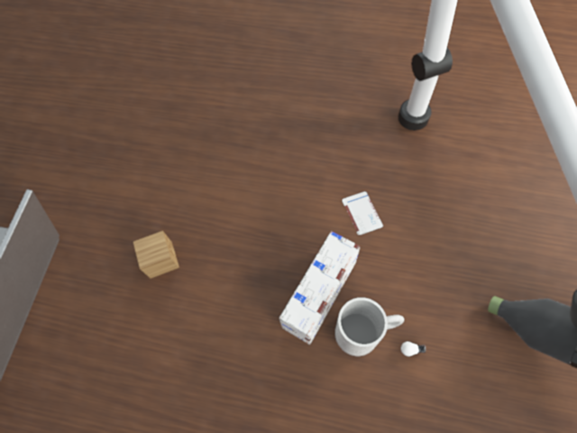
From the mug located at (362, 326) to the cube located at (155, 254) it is 405 mm.
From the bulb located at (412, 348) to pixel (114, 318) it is 550 mm.
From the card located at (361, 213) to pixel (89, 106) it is 703 mm.
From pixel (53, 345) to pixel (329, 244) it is 544 mm.
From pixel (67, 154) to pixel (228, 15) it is 554 mm.
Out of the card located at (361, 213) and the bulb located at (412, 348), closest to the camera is the bulb.
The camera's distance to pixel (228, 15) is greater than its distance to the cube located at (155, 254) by 352 mm.
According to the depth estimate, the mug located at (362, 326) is 778 mm from the camera.
